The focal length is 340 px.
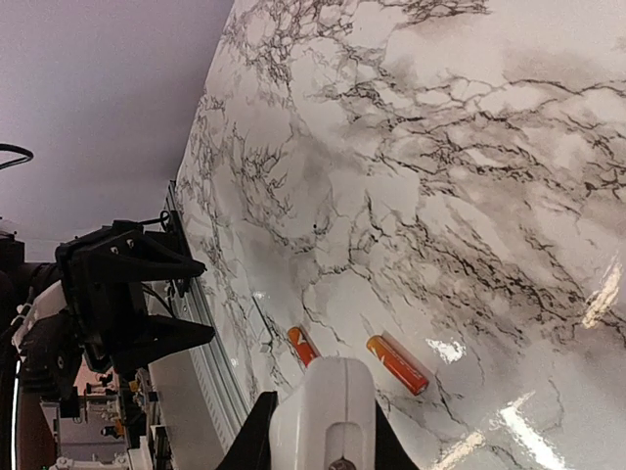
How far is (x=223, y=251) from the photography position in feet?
1.329

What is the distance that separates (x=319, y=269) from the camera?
0.243 metres

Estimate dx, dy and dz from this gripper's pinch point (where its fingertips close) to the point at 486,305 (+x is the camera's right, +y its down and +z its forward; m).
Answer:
(0.080, -0.018, 0.042)

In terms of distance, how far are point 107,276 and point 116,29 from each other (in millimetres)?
566

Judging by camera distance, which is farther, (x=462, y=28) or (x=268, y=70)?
(x=268, y=70)

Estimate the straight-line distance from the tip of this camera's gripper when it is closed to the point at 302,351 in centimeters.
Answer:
15.2

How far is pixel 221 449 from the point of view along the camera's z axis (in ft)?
1.249

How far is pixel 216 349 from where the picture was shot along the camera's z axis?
0.403 meters

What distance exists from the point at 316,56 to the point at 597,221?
253 mm

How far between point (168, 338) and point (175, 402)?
0.491m

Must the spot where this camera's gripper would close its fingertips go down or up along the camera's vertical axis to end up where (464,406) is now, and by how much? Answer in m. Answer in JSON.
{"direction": "down", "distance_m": 0.033}

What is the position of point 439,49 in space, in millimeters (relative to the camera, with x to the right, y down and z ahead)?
(78, -105, 165)

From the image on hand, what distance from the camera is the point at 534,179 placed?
0.397ft

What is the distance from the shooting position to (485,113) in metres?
0.141

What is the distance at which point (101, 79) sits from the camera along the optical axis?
1.754 ft

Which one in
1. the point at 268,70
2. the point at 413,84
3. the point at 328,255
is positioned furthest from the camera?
the point at 268,70

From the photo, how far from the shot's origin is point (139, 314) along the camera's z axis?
0.803ft

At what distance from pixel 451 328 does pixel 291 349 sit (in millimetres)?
147

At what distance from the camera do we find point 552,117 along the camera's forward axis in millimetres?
113

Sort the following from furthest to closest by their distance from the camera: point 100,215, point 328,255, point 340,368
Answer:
point 100,215, point 328,255, point 340,368

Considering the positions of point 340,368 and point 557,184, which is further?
point 557,184

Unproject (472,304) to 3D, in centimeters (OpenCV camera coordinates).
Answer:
(7.8, 3.3, 14.2)

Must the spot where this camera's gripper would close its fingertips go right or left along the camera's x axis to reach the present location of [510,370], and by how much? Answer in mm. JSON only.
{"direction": "right", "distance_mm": 88}

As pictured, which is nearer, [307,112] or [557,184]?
[557,184]

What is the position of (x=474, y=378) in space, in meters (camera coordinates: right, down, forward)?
(0.080, 0.068, 0.135)

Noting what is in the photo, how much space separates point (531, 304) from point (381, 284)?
0.294 ft

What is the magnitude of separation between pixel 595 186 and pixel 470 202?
6.1 centimetres
